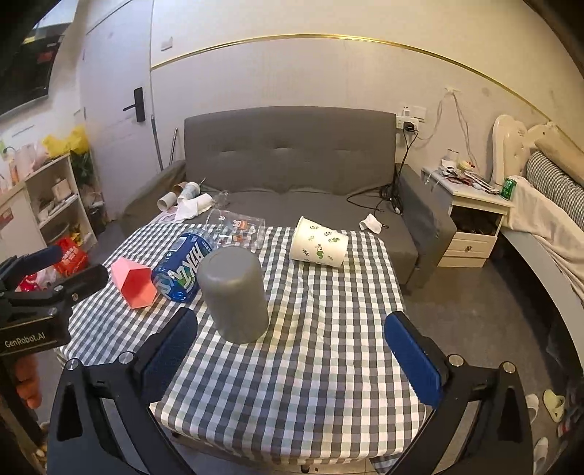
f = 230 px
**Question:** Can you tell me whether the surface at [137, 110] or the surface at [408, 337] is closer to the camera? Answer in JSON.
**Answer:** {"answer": "surface at [408, 337]"}

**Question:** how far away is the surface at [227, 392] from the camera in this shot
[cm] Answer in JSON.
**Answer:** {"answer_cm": 19.9}

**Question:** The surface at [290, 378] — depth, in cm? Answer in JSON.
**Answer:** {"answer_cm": 21.4}

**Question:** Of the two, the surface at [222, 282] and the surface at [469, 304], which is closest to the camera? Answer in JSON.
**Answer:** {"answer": "surface at [222, 282]"}

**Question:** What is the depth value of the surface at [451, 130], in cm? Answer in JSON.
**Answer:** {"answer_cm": 95.1}

